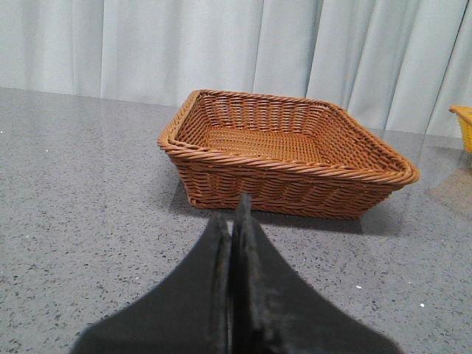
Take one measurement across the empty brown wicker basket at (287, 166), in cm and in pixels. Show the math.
Physical span ~ 24.0 cm
Edges: (157, 145), (415, 165)
Span in the image = sqrt((415 - 157)**2 + (165 - 145)**2) = 259 px
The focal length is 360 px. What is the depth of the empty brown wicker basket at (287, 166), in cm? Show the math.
Depth = focal length * physical span / span in the image = 360 * 24.0 / 259 = 33.4 cm
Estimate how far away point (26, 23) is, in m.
0.71
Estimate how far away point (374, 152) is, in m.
0.41
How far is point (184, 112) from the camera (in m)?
0.45
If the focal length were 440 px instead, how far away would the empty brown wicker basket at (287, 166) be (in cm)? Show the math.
Depth = focal length * physical span / span in the image = 440 * 24.0 / 259 = 40.8 cm
